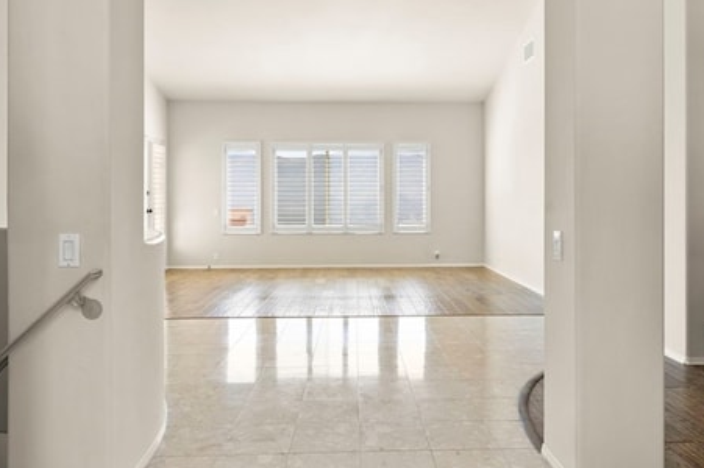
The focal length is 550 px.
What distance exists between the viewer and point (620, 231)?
89.3 inches

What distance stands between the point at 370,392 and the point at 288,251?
6797mm

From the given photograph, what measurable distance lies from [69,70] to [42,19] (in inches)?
9.3

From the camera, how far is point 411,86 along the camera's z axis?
9.42 metres

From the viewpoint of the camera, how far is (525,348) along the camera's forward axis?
182 inches

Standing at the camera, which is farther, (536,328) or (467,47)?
(467,47)

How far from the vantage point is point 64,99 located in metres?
2.28

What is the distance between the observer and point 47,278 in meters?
2.31

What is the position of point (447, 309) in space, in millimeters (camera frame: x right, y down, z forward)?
(1088, 854, 6299)

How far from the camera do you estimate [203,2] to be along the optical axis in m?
6.80

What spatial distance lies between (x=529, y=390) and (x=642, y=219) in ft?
5.65

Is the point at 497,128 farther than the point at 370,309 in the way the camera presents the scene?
Yes

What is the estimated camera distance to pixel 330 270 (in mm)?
9866

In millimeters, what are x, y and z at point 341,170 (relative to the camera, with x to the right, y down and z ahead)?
(-194, -1184, 10242)

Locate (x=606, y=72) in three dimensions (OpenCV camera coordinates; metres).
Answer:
(1.07, -0.68, 2.23)

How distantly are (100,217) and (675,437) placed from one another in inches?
117

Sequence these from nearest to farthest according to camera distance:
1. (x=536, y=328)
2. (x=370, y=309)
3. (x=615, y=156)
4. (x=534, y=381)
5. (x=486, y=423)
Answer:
1. (x=615, y=156)
2. (x=486, y=423)
3. (x=534, y=381)
4. (x=536, y=328)
5. (x=370, y=309)

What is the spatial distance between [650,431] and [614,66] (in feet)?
5.04

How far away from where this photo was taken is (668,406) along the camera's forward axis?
329cm

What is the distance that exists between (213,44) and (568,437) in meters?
7.25

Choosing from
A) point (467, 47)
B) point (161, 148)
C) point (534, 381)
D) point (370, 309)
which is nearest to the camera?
point (534, 381)

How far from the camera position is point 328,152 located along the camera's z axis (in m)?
10.2

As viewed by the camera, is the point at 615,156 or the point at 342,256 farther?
the point at 342,256
